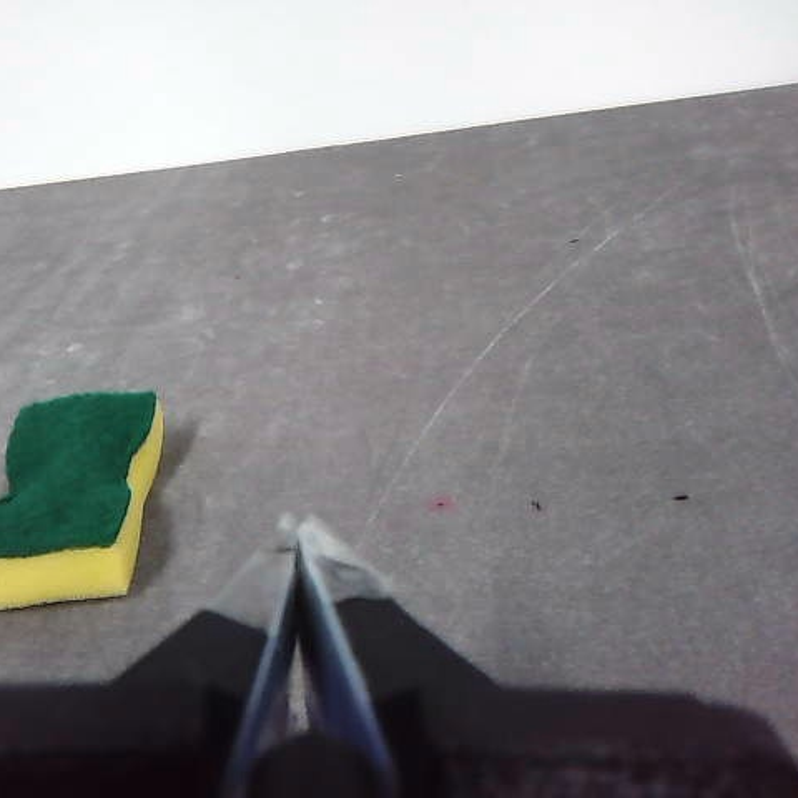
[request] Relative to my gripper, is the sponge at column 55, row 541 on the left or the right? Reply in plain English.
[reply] The answer is left.
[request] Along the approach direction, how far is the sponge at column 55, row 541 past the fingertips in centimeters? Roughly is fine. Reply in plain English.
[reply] Approximately 12 cm.
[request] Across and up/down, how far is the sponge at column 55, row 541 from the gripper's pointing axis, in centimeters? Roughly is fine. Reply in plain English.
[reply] It's 9 cm to the left and 8 cm down.
